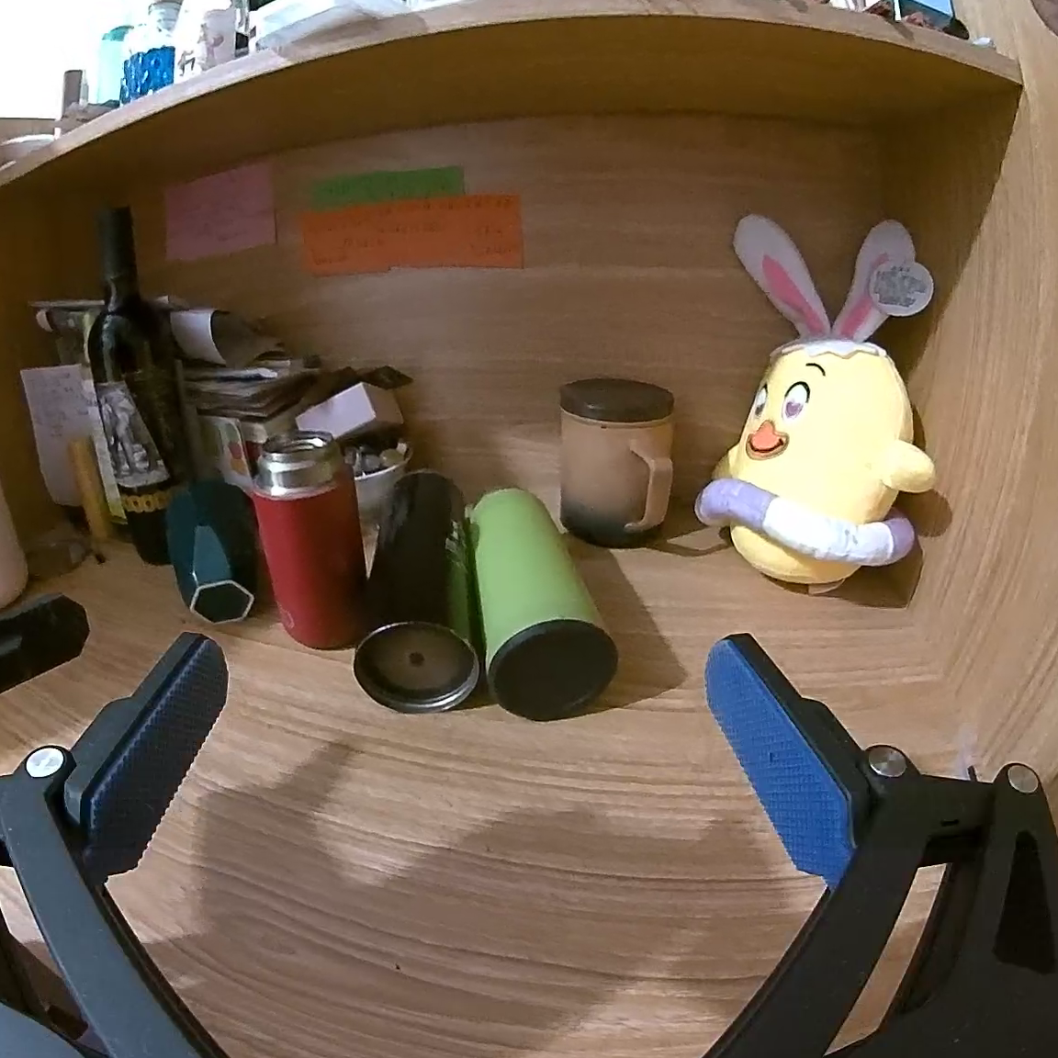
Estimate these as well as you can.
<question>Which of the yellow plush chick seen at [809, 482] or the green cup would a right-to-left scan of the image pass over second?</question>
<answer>The green cup.</answer>
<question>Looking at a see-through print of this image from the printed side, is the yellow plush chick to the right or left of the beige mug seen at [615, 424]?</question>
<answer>Right.</answer>
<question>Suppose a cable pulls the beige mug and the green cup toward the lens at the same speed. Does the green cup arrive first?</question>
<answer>Yes.</answer>
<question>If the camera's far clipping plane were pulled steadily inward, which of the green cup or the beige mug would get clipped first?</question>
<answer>The beige mug.</answer>
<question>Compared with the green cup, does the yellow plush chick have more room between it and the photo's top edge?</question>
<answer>No.</answer>
